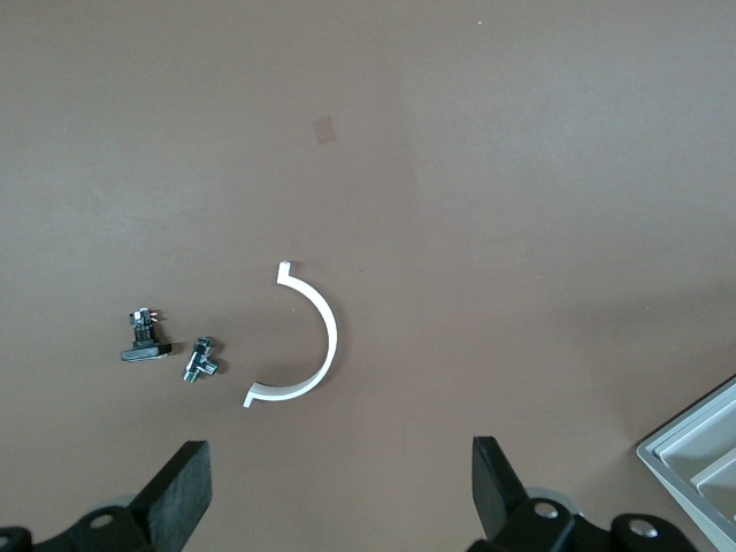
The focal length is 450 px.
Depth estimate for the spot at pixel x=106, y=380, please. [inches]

23.5 in or so.

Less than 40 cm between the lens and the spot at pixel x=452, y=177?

No.

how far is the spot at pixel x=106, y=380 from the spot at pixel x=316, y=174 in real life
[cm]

About 39.7 cm apart.

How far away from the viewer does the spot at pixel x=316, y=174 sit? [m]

It's 0.542 m away.

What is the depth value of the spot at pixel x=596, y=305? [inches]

Its depth is about 21.5 in.

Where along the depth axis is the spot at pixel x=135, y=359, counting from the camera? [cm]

Its depth is about 57.4 cm.

